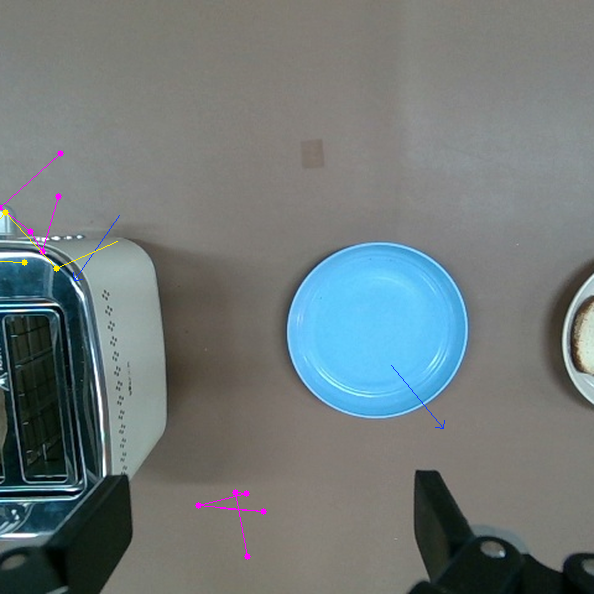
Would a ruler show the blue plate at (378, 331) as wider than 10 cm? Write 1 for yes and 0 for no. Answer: 1
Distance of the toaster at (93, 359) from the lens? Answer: ~37.2 cm
